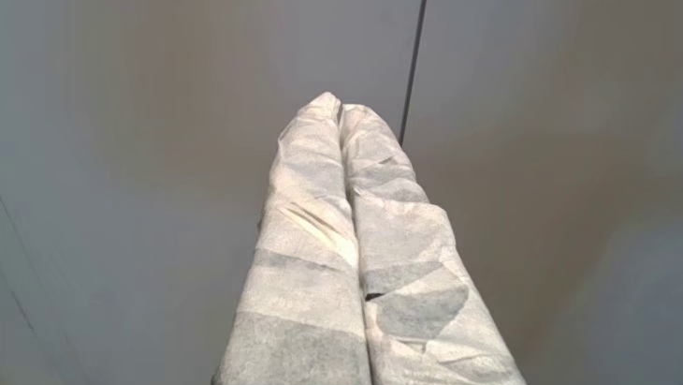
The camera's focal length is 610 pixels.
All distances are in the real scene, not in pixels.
Measured point to point, the spot at pixel <531, 123> and the spot at pixel <356, 0> are 19.7 cm apart.
The distance from the camera to the spot at pixel <356, 0> is 47.8 cm.
The actual distance between the spot at pixel <121, 167> and the spot at pixel <513, 282> is close to 45.4 cm.
From the lens, the spot at pixel <348, 89> is about 53.6 cm away.
